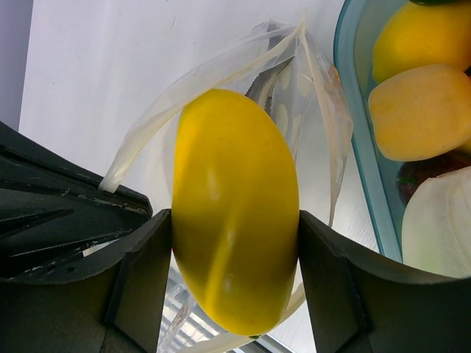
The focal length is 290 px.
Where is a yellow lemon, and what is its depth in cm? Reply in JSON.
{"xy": [236, 200], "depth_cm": 11.0}
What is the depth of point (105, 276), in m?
0.071
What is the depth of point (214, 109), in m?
0.117
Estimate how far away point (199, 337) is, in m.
0.400
